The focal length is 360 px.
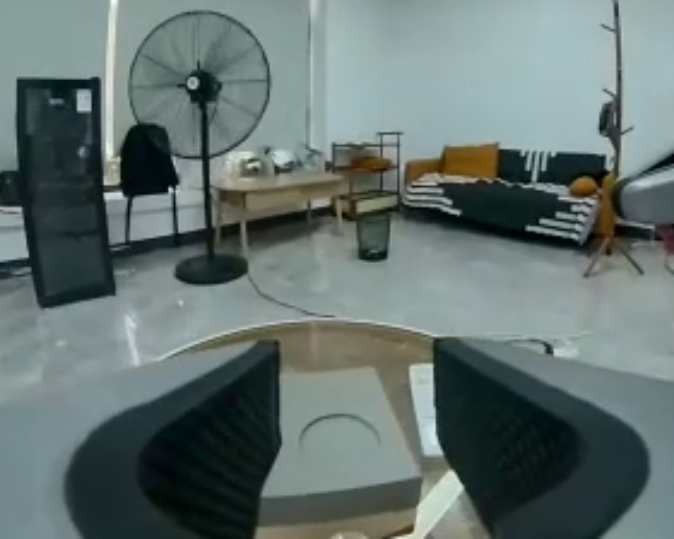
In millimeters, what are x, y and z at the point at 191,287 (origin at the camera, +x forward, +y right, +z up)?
(1891, -765, -116)

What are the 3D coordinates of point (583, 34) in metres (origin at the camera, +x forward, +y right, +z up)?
(2.136, 2.014, 1.768)

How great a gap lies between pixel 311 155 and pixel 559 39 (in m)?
2.369

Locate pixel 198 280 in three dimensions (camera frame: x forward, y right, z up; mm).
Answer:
(1935, -743, -78)

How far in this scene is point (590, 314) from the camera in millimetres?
1510

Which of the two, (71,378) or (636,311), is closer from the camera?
(71,378)

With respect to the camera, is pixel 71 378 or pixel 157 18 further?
pixel 157 18

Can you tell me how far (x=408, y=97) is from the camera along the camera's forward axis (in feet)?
11.084

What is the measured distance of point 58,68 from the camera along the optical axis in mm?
1697

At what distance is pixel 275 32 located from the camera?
260.3 cm

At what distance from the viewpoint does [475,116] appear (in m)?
3.025

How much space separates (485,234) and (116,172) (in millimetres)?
2771

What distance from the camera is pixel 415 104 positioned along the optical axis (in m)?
3.364

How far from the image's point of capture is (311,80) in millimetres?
2973

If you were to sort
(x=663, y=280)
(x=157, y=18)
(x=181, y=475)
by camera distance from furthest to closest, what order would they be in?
(x=157, y=18) > (x=663, y=280) > (x=181, y=475)

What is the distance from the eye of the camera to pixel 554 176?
8.777 ft

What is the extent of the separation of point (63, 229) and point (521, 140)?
131.42 inches

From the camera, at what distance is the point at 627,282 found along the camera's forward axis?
5.779 feet

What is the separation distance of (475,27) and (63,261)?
141.85 inches

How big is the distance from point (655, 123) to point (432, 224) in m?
1.989

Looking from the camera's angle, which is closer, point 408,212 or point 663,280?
point 663,280

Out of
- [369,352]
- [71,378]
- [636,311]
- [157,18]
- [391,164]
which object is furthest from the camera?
[391,164]

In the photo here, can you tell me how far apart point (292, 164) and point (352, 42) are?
4.339 ft
